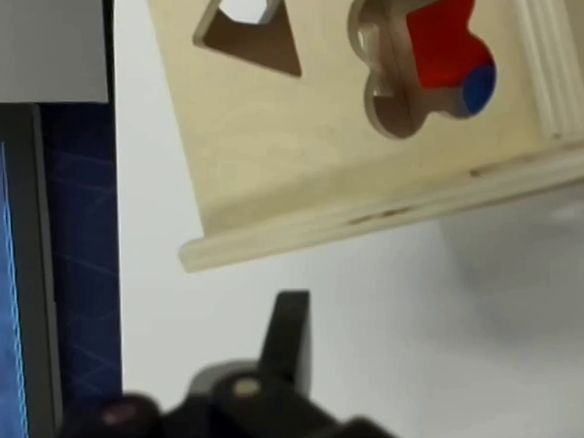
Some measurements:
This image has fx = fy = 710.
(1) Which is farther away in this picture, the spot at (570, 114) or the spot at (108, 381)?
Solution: That would be the spot at (108, 381).
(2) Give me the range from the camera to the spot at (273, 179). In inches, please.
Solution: Roughly 8.1 inches from the viewpoint.
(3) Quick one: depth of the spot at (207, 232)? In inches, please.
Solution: 9.1 inches from the camera.
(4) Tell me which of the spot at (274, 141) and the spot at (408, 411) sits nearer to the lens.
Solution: The spot at (274, 141), I think.
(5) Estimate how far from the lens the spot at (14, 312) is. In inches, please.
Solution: Maybe 92.5 inches.
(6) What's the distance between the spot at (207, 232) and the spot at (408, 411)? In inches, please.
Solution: They're about 6.9 inches apart.
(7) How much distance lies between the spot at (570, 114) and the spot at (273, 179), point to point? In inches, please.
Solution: Just about 3.7 inches.
